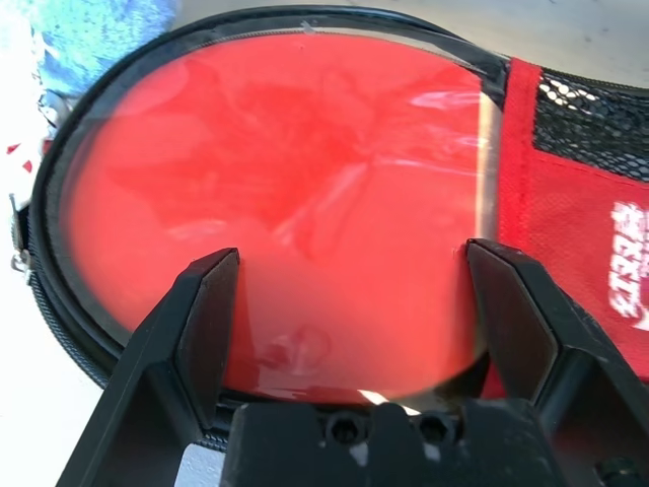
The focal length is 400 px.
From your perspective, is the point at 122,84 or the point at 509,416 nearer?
the point at 509,416

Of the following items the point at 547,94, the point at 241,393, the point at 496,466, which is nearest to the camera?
the point at 496,466

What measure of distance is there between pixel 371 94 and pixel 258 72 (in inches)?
1.90

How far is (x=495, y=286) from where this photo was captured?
102 millimetres

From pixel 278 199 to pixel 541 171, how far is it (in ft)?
0.296

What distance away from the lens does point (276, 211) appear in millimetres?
135

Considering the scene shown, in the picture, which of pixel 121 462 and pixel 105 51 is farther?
pixel 105 51

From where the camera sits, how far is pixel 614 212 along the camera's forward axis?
0.127 m

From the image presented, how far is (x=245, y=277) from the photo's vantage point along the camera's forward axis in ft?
0.411

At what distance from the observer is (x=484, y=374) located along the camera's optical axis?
0.354 feet

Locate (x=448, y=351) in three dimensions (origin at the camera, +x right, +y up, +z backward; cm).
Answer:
(3.4, -3.0, -11.1)

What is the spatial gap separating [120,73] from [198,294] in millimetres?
120

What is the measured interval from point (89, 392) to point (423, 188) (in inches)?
4.77

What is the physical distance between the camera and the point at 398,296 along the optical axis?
4.73 inches

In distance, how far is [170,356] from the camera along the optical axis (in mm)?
76

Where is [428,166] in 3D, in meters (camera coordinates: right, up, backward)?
(0.037, 0.028, -0.141)

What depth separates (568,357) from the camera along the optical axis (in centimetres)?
7.4

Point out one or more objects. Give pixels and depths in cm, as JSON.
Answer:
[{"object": "paddle", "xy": [285, 203], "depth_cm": 13.7}]
